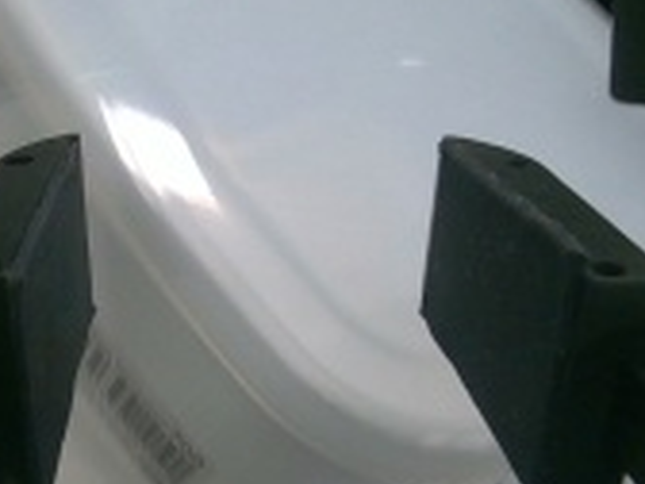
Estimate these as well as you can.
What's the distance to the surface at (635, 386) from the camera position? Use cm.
8.7 centimeters

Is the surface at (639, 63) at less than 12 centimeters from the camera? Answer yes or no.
no

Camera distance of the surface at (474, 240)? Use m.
0.112 meters

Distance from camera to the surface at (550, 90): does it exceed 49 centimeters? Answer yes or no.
no

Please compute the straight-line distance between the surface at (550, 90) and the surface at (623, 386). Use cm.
25.1 centimeters

